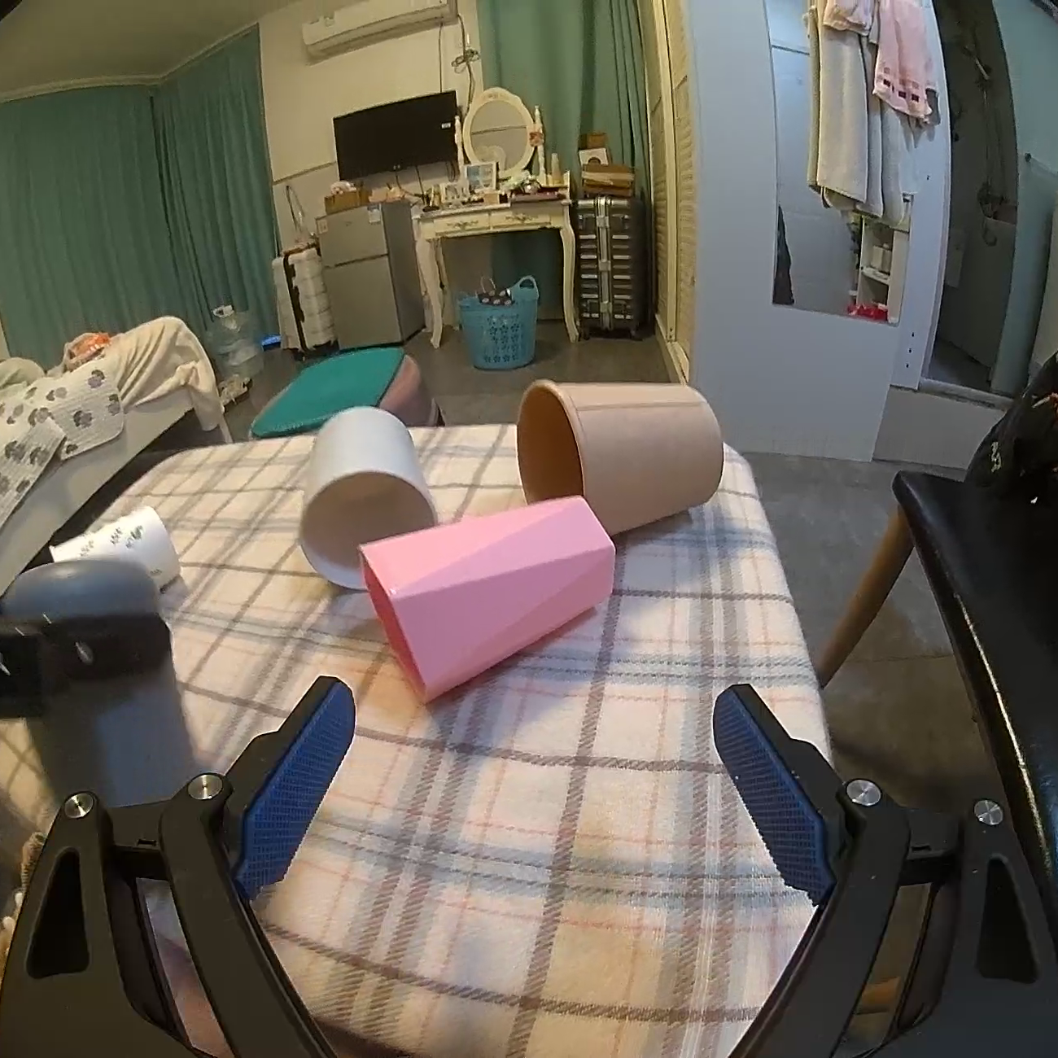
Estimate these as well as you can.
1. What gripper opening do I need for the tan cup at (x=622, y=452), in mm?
About 75 millimetres.
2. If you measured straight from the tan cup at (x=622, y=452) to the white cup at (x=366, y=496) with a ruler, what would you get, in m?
About 0.121 metres.
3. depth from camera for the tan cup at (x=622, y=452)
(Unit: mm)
About 223 millimetres.
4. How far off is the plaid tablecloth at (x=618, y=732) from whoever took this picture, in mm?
About 182 millimetres.
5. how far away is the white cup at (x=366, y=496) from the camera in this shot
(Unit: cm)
About 22.9 centimetres.
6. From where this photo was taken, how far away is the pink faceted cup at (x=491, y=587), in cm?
About 18.1 centimetres.
